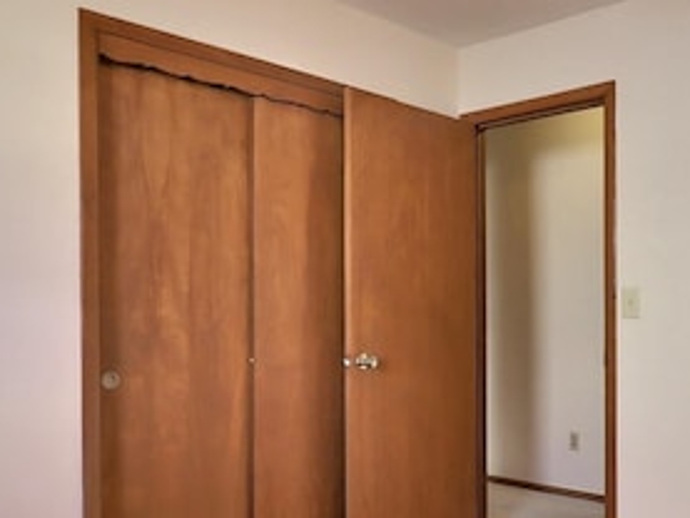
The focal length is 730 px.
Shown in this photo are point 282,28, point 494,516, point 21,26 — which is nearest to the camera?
point 21,26

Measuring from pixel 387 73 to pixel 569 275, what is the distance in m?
1.79

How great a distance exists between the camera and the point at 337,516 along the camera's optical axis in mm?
3117

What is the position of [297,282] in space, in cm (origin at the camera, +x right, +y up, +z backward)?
(-17, -11, -307)

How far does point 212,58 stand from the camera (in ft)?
9.52

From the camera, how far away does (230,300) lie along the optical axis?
2.91 m

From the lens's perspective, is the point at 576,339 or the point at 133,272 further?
the point at 576,339

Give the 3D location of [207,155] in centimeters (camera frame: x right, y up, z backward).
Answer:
(-46, 36, -290)

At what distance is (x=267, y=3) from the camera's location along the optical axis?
10.0ft

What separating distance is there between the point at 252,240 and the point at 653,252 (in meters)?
1.58

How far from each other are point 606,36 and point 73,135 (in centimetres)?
206

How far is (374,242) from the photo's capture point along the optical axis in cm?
310

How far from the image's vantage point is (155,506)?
2.70 metres

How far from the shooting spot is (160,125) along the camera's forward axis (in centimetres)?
281

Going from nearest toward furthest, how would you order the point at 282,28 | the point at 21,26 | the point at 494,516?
the point at 21,26 < the point at 282,28 < the point at 494,516

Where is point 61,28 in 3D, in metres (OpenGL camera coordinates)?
(-0.83, 0.69, -2.58)

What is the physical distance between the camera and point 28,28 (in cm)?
253

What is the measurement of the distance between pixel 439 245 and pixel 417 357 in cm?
53

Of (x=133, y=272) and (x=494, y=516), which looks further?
(x=494, y=516)

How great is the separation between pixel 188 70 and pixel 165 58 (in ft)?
0.26

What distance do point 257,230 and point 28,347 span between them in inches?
35.1

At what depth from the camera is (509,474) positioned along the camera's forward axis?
4.67m

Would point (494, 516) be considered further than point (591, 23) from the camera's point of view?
Yes
